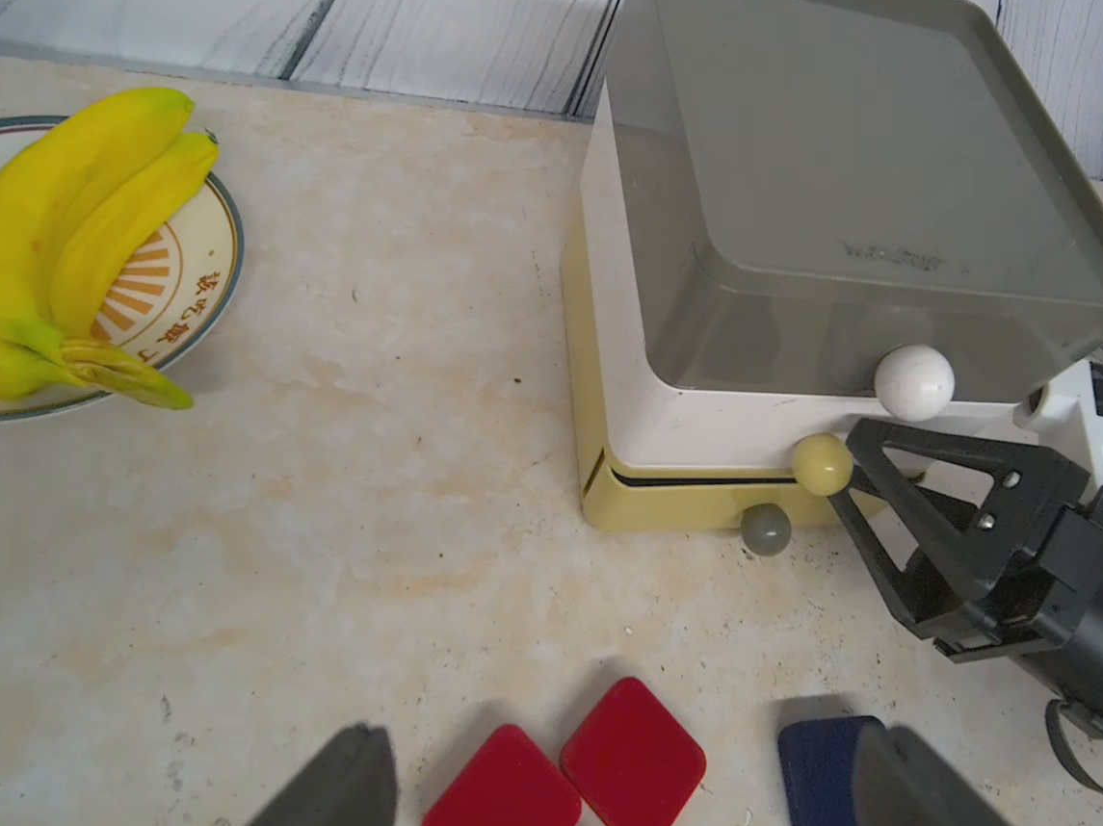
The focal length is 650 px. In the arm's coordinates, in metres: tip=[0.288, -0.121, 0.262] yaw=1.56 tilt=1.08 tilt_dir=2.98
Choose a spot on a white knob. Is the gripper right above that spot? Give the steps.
White knob: at (914, 381)
Spot straight below the gripper: (461, 808)
Offset right in the picture ≈ 0.141 m
Offset up in the picture ≈ 0.128 m
Picture right, in the arm's axes = (cos(yaw), sin(yaw)) = (cos(1.56), sin(1.56)) = (0.011, 1.000)
Picture up, in the arm's axes = (-sin(yaw), cos(yaw)) = (-1.000, 0.011)
Move = offset right * picture right + offset up * picture up = 0.141 * (0.011, 1.000) + 0.128 * (-1.000, 0.011) = (-0.126, 0.142) m
Target = tip + move = (0.288, -0.121) + (-0.126, 0.142) = (0.162, 0.021) m
Distance to move = sqrt((-0.126)^2 + 0.142^2) = 0.190 m
Lined up (within 0.02 m)? 0.190 >= 0.02, so no
